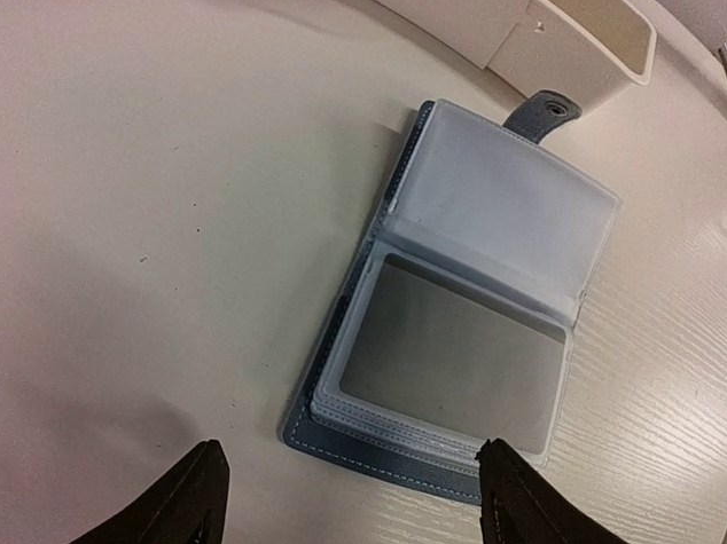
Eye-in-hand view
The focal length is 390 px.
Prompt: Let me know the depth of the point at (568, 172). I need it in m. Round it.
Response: 0.15 m

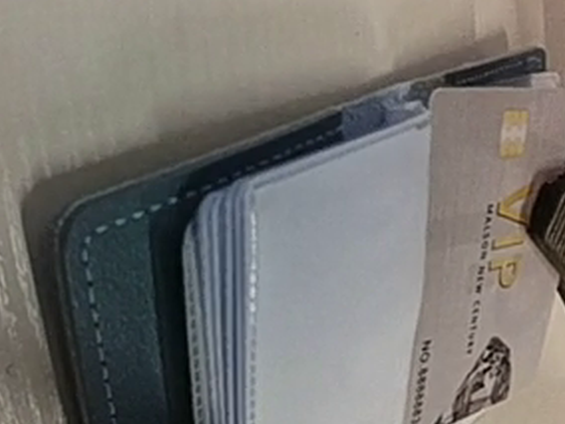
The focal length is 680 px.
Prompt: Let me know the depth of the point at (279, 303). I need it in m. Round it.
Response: 0.10 m

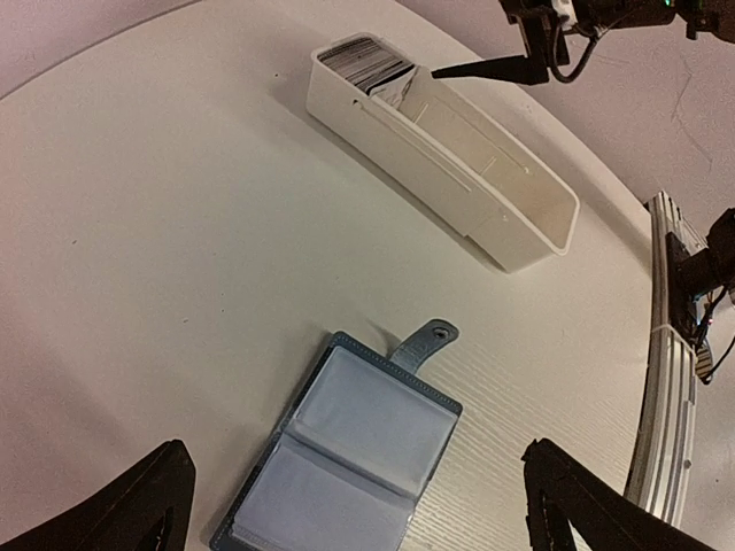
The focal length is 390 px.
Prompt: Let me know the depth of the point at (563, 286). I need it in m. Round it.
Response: 0.36 m

